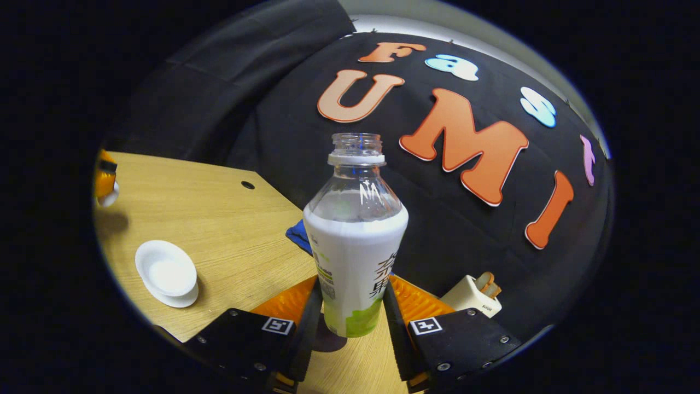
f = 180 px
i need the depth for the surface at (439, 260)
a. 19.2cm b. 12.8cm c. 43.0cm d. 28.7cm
c.
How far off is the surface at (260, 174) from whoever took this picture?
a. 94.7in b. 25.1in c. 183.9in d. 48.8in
b.
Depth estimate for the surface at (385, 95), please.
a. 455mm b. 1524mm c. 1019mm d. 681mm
a.
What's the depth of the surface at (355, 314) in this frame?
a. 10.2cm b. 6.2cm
a.
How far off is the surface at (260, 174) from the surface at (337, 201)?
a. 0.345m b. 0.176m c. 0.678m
c.
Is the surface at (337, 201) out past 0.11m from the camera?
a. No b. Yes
a.
